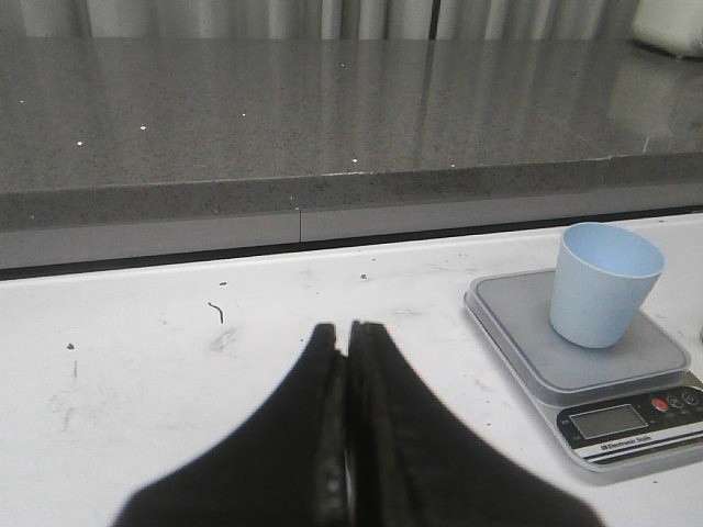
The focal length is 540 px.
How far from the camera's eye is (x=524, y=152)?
644mm

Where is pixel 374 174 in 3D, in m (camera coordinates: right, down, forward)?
(0.023, -0.070, 0.577)

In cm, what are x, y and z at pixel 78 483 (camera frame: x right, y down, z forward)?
(-18.2, 16.2, 36.0)

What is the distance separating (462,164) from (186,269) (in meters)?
0.324

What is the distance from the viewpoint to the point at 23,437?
0.387m

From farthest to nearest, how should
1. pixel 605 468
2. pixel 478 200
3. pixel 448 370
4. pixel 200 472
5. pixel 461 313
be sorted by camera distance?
pixel 478 200 → pixel 461 313 → pixel 448 370 → pixel 605 468 → pixel 200 472

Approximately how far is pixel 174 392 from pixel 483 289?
284 mm

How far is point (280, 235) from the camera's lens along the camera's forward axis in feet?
1.953

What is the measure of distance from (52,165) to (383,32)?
81.5cm

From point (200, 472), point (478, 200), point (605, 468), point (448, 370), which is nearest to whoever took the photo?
point (200, 472)

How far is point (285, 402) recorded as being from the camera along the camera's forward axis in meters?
0.087

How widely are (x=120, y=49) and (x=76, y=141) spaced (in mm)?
418

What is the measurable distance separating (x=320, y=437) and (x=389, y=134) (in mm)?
622

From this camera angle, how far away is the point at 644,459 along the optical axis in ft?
1.234

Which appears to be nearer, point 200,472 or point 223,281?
point 200,472

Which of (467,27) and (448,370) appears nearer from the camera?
(448,370)

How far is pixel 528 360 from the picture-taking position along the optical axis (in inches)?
16.85

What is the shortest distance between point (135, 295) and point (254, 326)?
12.8 centimetres

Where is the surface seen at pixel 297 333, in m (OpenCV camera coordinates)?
(-0.051, 0.087, 0.496)

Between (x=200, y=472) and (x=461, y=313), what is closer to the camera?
(x=200, y=472)

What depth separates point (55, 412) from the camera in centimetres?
40.8

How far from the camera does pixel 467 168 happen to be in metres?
0.600

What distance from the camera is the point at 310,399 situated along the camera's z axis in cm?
8.7
